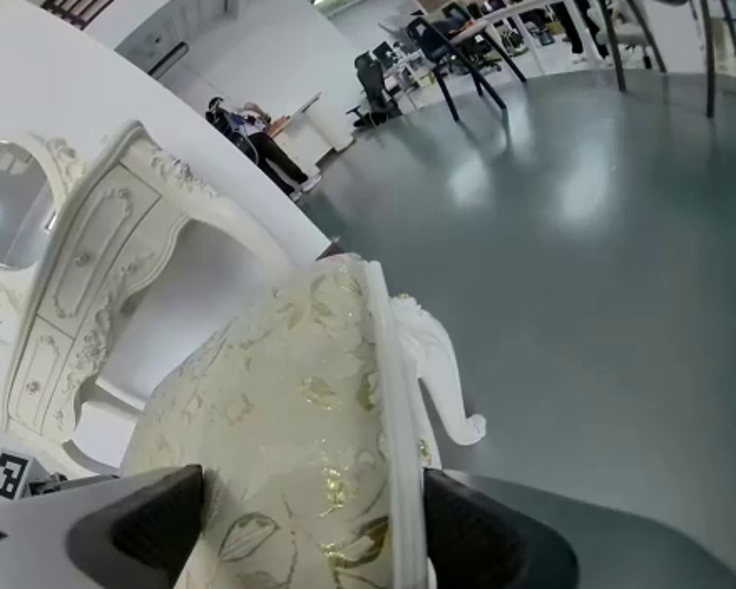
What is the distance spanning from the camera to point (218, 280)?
866 millimetres

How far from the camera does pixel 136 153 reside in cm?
35.0

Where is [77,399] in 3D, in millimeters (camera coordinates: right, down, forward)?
(-747, 237, 350)

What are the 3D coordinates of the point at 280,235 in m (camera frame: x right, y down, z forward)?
(-0.324, -0.235, 0.930)

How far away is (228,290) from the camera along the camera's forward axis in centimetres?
89.7

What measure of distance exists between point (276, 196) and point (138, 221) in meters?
0.572

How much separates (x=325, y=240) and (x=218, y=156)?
0.507 meters

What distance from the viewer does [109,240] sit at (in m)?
0.343

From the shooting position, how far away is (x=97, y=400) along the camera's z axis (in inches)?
23.10

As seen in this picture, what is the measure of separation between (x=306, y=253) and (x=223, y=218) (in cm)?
55.0

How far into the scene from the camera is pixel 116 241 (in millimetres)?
351

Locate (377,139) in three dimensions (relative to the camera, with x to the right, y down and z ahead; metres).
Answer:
(0.140, -1.549, 2.474)

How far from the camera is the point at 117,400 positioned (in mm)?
679

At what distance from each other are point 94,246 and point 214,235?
19.59 inches

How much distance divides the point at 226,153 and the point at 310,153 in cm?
297.3

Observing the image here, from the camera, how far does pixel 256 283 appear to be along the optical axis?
0.949 m

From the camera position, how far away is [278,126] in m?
2.703

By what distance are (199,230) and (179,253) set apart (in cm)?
11.4
